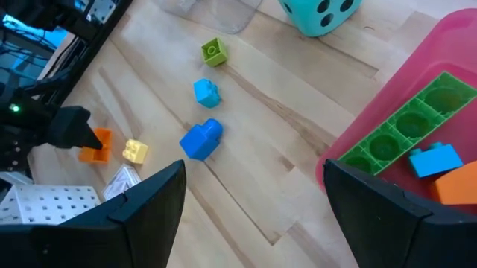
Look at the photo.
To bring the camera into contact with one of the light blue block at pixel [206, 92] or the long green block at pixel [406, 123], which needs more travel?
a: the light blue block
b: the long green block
a
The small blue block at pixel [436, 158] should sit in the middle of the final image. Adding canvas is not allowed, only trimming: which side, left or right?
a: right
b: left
b
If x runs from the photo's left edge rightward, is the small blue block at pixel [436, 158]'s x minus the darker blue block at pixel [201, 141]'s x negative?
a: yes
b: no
b
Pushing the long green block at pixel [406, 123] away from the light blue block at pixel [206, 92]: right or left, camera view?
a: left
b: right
b
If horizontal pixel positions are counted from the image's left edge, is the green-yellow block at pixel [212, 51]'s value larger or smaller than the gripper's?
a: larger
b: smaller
b
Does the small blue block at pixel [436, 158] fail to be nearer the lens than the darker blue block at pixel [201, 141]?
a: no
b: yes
a
